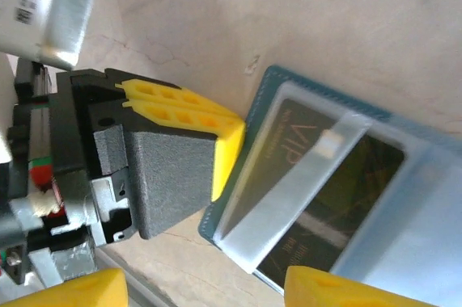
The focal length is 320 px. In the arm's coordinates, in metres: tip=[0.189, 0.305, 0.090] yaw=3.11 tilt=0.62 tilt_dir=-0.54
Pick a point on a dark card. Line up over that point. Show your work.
Dark card: pixel (349, 182)
Spot straight below the gripper: (282, 216)
Offset right in the picture: about 0.028 m
Offset up in the picture: about 0.019 m
Picture right, in the arm's axes = (cos(yaw), sin(yaw)) = (cos(3.11), sin(3.11)) = (-1.000, 0.032)
Picture up, in the arm's axes = (-sin(yaw), cos(yaw)) = (-0.032, -1.000)
Move = offset right * picture right + offset up * picture up = 0.028 * (-1.000, 0.032) + 0.019 * (-0.032, -1.000) = (-0.029, -0.018) m
Goal = tip + move = (0.189, 0.305) + (-0.029, -0.018) = (0.160, 0.287) m
Length of the move = sqrt((-0.029)^2 + (-0.018)^2) = 0.034 m
Lined up before moving (within 0.02 m)? 0.034 >= 0.02, so no
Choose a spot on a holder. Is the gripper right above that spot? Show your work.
Holder: pixel (284, 78)
Spot straight below the gripper: (282, 216)
Offset right in the picture: about -0.003 m
Offset up in the picture: about 0.064 m
Picture right, in the arm's axes = (cos(yaw), sin(yaw)) = (cos(3.11), sin(3.11)) = (-1.000, 0.032)
Picture up, in the arm's axes = (-sin(yaw), cos(yaw)) = (-0.032, -1.000)
Move = offset right * picture right + offset up * picture up = -0.003 * (-1.000, 0.032) + 0.064 * (-0.032, -1.000) = (0.001, -0.064) m
Goal = tip + move = (0.189, 0.305) + (0.001, -0.064) = (0.190, 0.241) m
Length of the move = sqrt(0.001^2 + (-0.064)^2) = 0.064 m
Lined up (within 0.02 m)? 0.064 >= 0.02, so no
